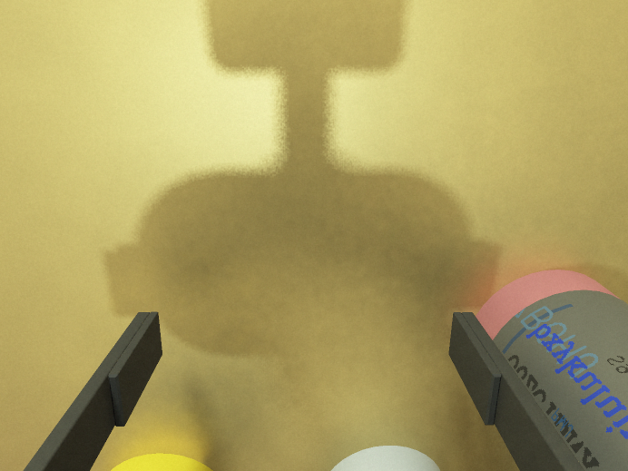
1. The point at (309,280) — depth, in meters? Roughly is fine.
~0.16 m
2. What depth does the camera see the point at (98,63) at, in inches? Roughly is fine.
~5 in
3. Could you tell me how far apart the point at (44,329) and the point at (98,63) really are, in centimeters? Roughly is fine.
~9 cm
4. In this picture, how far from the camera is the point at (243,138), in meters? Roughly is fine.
~0.14 m
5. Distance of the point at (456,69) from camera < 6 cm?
no
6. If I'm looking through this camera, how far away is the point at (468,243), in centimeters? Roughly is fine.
~16 cm
